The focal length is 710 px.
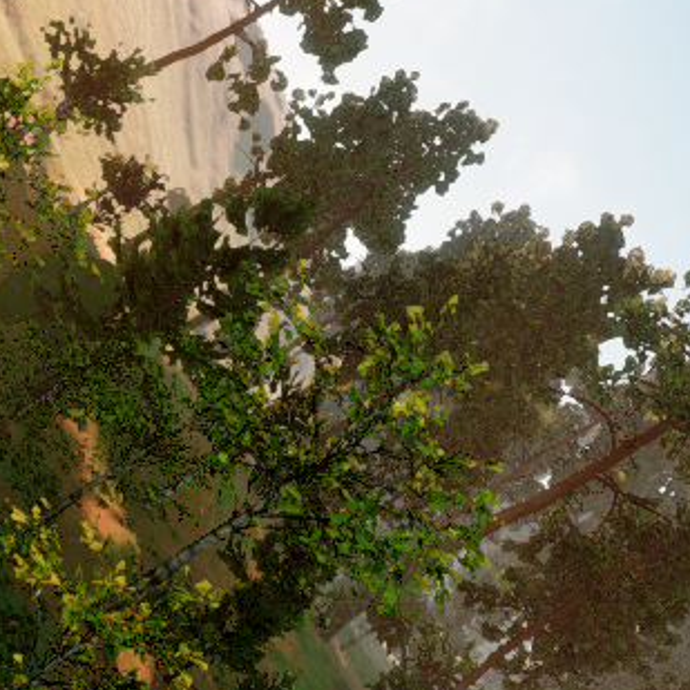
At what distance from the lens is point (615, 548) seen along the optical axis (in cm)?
5409

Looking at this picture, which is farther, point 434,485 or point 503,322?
point 503,322

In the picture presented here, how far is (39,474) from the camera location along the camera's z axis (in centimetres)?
2381

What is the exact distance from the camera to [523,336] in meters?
57.9

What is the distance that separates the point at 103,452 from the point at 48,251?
974cm

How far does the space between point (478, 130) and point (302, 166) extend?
15584 millimetres

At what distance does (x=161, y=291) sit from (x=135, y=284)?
1499 millimetres

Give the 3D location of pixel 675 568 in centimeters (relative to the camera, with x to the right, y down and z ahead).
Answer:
(2190, 1523, 4913)

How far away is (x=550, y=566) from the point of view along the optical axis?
49.3 metres

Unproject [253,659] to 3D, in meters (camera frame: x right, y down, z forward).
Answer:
(-3.35, 11.38, 24.60)

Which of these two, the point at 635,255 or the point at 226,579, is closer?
the point at 226,579

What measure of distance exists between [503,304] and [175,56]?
28.7 metres

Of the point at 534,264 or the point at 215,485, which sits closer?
the point at 215,485

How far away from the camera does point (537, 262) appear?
5892 centimetres

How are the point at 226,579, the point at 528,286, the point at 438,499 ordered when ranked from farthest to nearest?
the point at 528,286, the point at 226,579, the point at 438,499

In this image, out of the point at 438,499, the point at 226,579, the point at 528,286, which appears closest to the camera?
the point at 438,499

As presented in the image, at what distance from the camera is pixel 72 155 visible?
4897 cm

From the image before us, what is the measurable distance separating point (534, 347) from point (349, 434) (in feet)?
132

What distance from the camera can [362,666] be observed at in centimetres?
6562

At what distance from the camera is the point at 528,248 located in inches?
2494

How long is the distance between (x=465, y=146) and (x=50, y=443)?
4444 centimetres

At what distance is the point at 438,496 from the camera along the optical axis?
75.3 ft

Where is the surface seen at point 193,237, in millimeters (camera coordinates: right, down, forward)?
(-6396, -4299, 29502)
